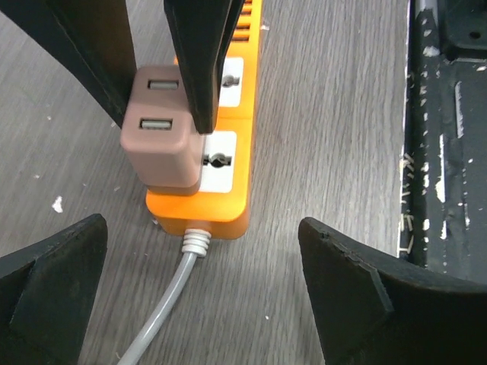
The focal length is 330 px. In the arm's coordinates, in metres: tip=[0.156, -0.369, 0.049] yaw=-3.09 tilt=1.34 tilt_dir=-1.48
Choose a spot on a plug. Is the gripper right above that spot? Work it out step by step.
Plug: at (162, 141)
Going straight down, the gripper lands at: (203, 224)
Gap right in the picture ≈ -0.007 m
Gap up in the picture ≈ 0.015 m
Picture right, in the arm's axes = (cos(yaw), sin(yaw)) = (cos(-3.09), sin(-3.09)) = (-0.999, -0.052)
Picture up, in the arm's axes = (-sin(yaw), cos(yaw)) = (0.052, -0.999)
Move = gap right * picture right + gap up * picture up = -0.007 * (-0.999, -0.052) + 0.015 * (0.052, -0.999) = (0.008, -0.015) m
Goal = tip + move = (0.156, -0.369) + (0.008, -0.015) = (0.164, -0.384) m
Length of the move = sqrt(0.008^2 + (-0.015)^2) = 0.017 m
Lined up (within 0.02 m)? 0.017 < 0.02, so yes
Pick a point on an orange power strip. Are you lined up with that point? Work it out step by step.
Orange power strip: at (211, 211)
Going straight down, the gripper lands at: (203, 224)
Gap right in the picture ≈ 0.004 m
Gap up in the picture ≈ 0.005 m
Picture right, in the arm's axes = (cos(yaw), sin(yaw)) = (cos(-3.09), sin(-3.09)) = (-0.999, -0.052)
Picture up, in the arm's axes = (-sin(yaw), cos(yaw)) = (0.052, -0.999)
Move = gap right * picture right + gap up * picture up = 0.004 * (-0.999, -0.052) + 0.005 * (0.052, -0.999) = (-0.004, -0.005) m
Goal = tip + move = (0.156, -0.369) + (-0.004, -0.005) = (0.152, -0.374) m
Length of the move = sqrt((-0.004)^2 + (-0.005)^2) = 0.006 m
Lined up (within 0.02 m)? 0.006 < 0.02, so yes
